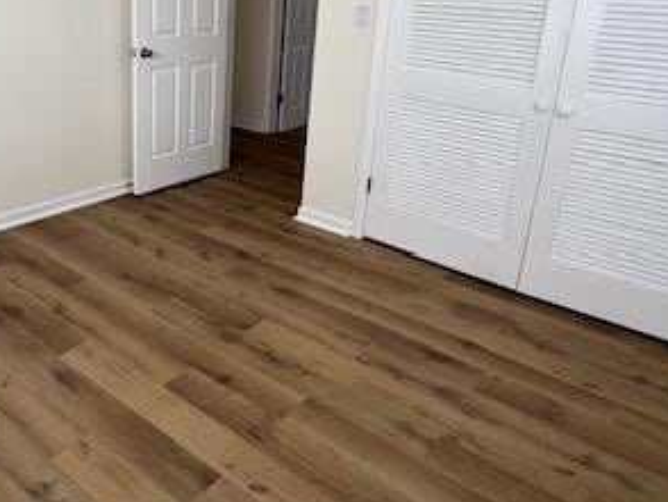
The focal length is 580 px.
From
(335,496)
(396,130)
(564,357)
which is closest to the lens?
(335,496)

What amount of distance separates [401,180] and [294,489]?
1757 mm

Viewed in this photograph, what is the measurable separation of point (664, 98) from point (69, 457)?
2436mm

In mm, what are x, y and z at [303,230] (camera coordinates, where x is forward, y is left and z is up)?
(3360, 208, 139)

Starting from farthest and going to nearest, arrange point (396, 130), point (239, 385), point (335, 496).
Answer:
point (396, 130)
point (239, 385)
point (335, 496)

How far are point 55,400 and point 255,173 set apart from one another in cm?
264

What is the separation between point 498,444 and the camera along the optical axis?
6.67 feet

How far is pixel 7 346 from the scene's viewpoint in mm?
2052

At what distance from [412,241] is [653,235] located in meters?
1.03

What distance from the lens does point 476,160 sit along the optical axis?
2845mm

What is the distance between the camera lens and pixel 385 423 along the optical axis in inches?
80.0

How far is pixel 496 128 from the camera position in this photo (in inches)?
108

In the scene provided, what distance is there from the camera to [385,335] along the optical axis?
8.21ft

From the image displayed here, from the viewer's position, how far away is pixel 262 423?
1929 mm

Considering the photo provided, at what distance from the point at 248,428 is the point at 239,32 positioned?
418 centimetres

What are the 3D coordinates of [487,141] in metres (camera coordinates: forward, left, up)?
(2.79, -0.67, 0.53)

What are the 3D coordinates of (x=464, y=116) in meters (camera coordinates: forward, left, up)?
(2.81, -0.58, 0.65)

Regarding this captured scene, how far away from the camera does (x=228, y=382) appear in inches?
81.7

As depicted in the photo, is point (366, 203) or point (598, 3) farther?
point (366, 203)

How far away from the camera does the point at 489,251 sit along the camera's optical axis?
2959mm

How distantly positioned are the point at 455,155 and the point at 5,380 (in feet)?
7.10

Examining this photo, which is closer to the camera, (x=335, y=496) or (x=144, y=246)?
(x=335, y=496)

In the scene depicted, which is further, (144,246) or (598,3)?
(144,246)
